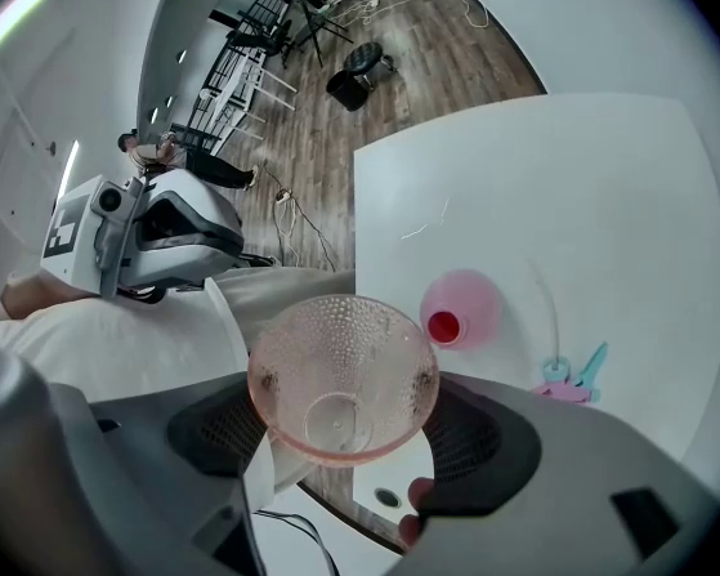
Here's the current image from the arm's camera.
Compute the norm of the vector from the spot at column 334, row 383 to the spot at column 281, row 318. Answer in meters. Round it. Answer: 0.05
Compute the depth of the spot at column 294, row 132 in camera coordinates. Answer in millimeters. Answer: 1741
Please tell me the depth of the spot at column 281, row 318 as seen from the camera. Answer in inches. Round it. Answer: 3
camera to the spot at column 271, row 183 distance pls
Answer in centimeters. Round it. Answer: 200
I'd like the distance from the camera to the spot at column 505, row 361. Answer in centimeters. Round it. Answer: 21
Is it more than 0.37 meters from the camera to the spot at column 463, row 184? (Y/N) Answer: N
